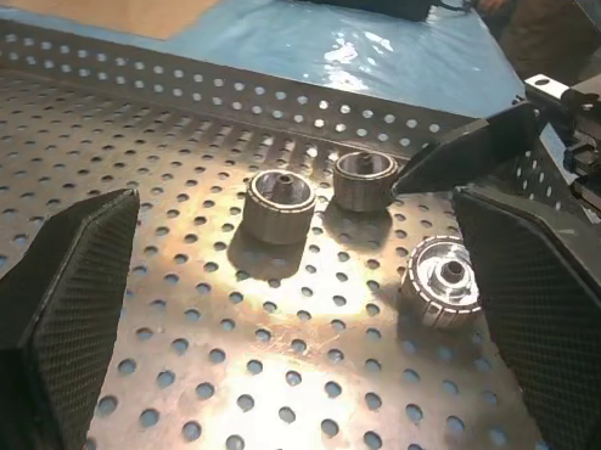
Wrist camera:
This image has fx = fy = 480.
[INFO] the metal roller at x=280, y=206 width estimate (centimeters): 3.3
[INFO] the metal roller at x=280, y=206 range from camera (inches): 8.8
